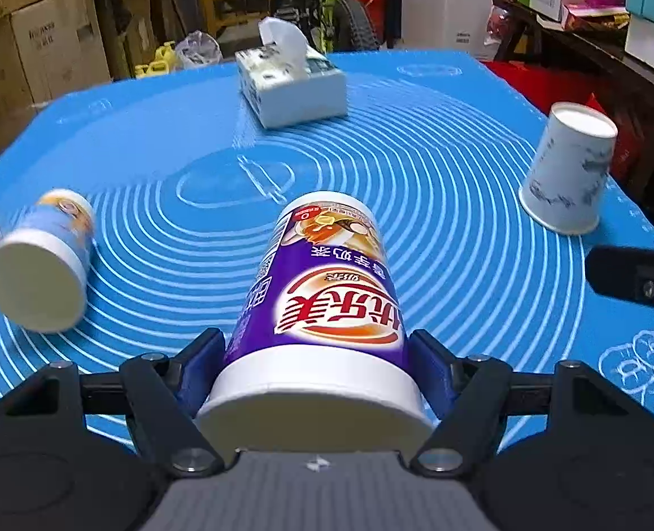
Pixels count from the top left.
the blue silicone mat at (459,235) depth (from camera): 28 cm
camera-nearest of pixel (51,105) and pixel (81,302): pixel (81,302)
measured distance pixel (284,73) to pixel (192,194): 15 cm
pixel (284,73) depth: 38 cm
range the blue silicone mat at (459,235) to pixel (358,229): 13 cm
